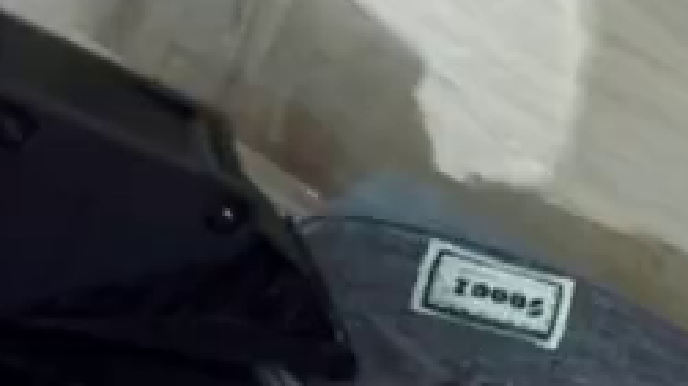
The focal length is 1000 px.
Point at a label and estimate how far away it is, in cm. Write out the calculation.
Position in the image: (489, 291)
Opposite edges: (419, 273), (569, 316)
Apparent span = √((569 - 419)² + (316 - 273)²) = 156 px
Physical span ≈ 3.7 cm
Depth = focal length × physical span / apparent span = 1000 × 3.7 / 156 = 23.7 cm
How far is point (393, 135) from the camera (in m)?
0.269
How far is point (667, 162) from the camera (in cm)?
26.2
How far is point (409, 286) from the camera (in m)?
0.239
